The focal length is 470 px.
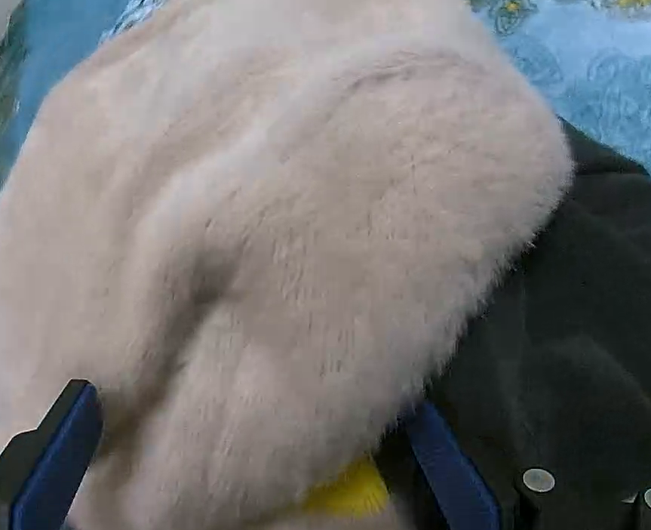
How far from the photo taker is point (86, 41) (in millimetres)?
540

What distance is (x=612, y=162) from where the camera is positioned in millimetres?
171

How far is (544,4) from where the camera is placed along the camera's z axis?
0.685 ft

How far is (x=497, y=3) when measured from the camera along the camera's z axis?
0.735 ft

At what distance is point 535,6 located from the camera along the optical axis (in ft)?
0.69

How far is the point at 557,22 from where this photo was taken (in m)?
0.20

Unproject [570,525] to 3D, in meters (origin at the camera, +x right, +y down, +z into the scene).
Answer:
(0.045, 0.045, 0.064)

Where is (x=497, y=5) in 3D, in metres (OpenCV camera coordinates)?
(0.105, -0.146, 0.224)

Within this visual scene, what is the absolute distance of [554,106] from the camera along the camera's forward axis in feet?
0.65

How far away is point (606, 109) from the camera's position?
7.17 inches

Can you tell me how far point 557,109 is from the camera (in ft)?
0.65

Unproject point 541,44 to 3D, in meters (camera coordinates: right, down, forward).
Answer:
(0.119, -0.113, 0.206)
